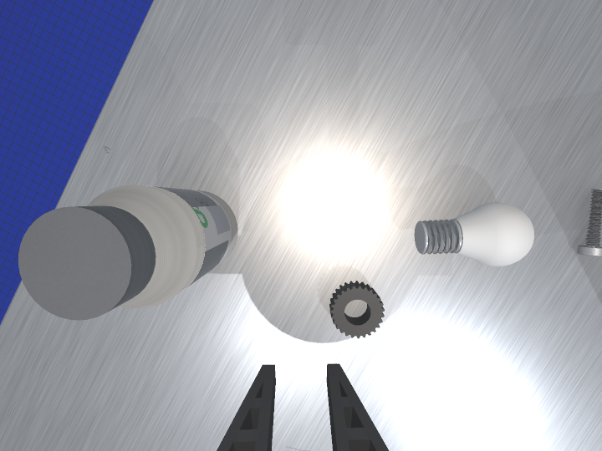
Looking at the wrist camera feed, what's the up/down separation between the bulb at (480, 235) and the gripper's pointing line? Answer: 3.3cm up
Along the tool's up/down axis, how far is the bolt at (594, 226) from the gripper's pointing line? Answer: 3.0cm up
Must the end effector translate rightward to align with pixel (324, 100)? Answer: yes
